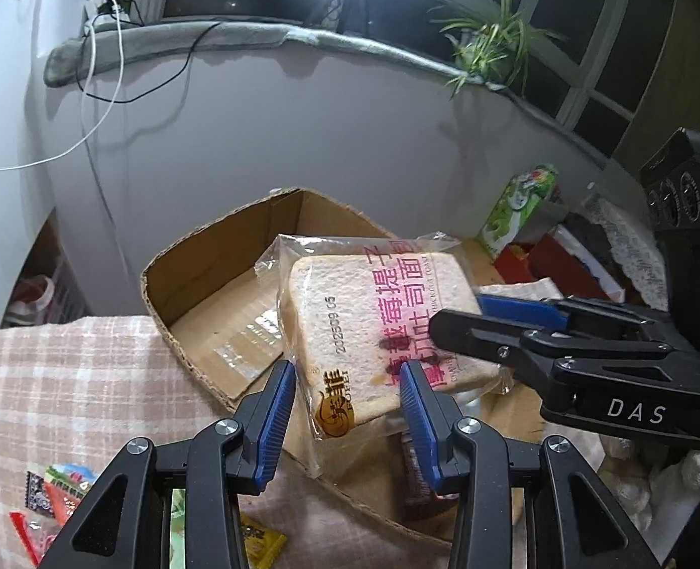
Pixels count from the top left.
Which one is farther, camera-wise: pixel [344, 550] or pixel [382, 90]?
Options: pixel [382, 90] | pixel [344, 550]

pixel [382, 90]

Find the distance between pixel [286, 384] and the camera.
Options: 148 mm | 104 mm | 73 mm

104 mm

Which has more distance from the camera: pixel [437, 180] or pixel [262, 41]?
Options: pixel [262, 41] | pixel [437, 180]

pixel [437, 180]

